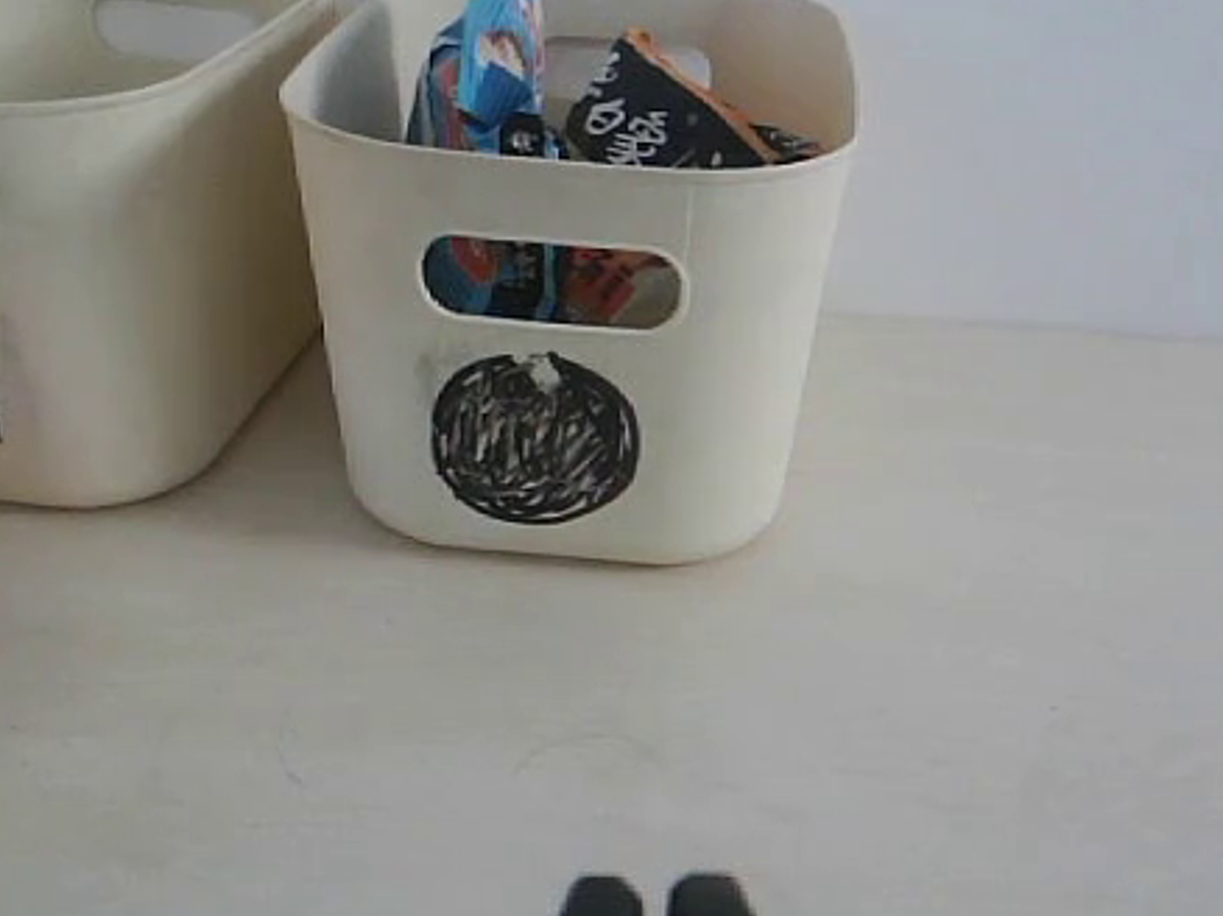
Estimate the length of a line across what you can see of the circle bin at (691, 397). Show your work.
Actual span ≈ 15.5 cm
Edges: (319, 277), (822, 277)
Span in the image = 822 − 319 = 503 px
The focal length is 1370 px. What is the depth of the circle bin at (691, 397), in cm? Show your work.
Distance from the camera = focal length × actual span / span in the image = 1370 × 15.5 / 503 = 42.2 cm
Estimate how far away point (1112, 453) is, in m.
0.565
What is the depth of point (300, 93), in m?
0.423
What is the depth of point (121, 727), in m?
0.397
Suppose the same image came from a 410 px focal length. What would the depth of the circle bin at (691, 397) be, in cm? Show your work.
Distance from the camera = focal length × actual span / span in the image = 410 × 15.5 / 503 = 12.6 cm
